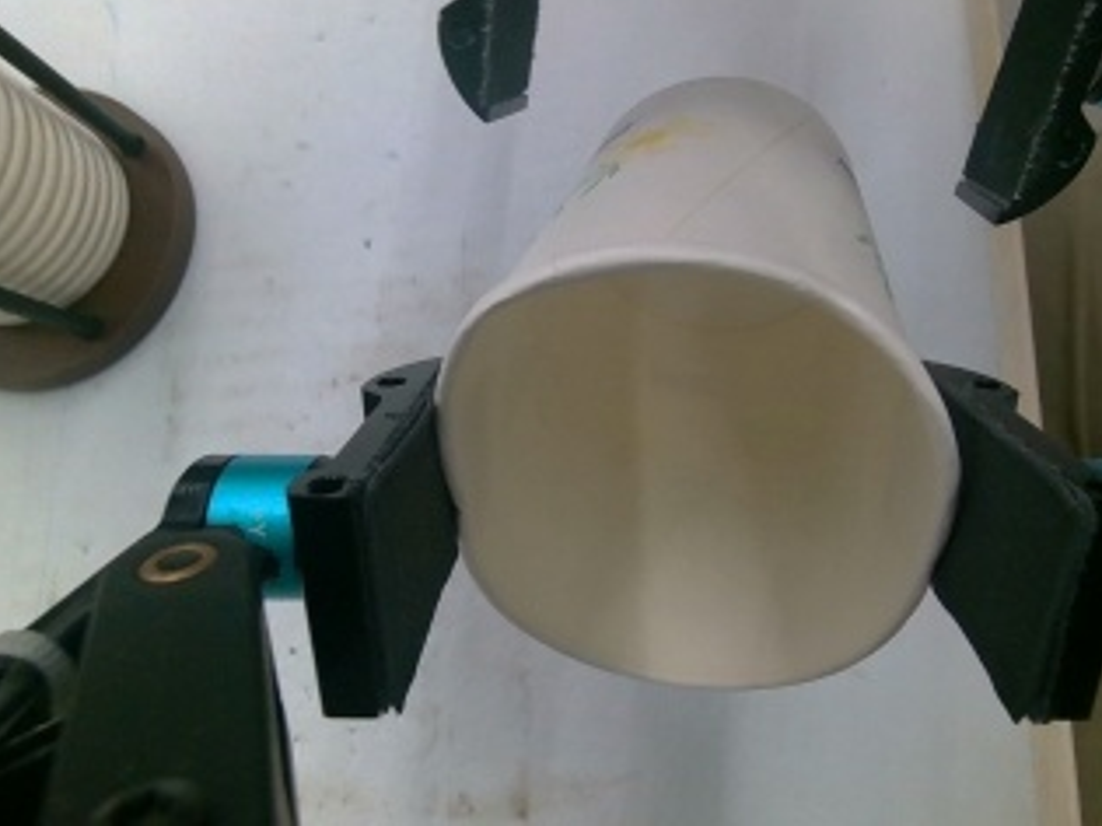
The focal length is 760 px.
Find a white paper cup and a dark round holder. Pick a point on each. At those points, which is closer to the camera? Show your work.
White paper cup: at (631, 554), depth: about 10.3 cm
Dark round holder: at (22, 358), depth: about 24.2 cm
Compare the depths: 10.3 < 24.2
Closer to the camera: white paper cup
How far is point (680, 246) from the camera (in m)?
0.07
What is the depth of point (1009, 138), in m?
0.12
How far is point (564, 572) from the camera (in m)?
0.10
